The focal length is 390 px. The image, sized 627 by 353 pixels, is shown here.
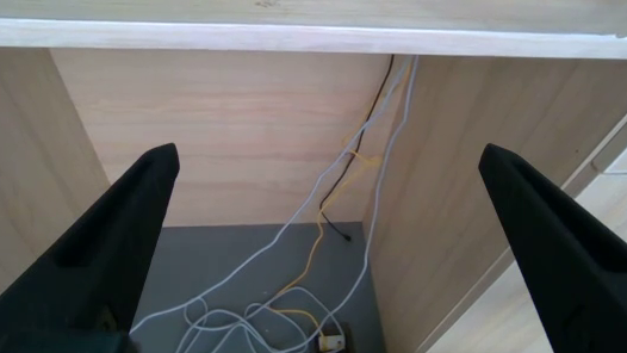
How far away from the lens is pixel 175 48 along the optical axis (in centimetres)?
25.6

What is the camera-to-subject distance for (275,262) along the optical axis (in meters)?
1.149

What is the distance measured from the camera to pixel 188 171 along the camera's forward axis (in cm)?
101.8

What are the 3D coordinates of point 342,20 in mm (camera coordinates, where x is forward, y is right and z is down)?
(262, 19, -103)

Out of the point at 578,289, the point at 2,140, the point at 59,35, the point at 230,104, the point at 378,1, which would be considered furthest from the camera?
the point at 230,104

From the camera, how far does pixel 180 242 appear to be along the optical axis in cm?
116.7

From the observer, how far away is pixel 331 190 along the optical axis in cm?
111.9

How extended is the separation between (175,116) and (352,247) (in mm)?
639

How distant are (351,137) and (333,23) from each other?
715 mm

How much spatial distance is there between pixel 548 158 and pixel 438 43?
271mm

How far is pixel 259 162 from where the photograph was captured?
1014mm

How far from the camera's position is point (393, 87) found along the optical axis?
0.845m

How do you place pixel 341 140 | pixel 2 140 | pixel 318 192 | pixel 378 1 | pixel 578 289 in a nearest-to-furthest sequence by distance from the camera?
1. pixel 578 289
2. pixel 378 1
3. pixel 2 140
4. pixel 341 140
5. pixel 318 192

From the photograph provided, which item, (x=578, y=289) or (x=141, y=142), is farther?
(x=141, y=142)

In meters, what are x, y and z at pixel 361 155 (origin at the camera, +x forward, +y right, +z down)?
(1.014, 0.119, -0.050)

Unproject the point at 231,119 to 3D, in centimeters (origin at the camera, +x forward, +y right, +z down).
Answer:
(89.6, -19.0, -12.7)

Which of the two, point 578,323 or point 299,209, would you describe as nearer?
point 578,323

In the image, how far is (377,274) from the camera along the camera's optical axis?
110.3 cm

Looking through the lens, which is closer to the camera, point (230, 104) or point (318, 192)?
point (230, 104)

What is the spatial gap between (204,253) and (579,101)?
99.8 cm

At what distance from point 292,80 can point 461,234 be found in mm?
450

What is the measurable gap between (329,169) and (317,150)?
0.254 feet

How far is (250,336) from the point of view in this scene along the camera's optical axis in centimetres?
102.4
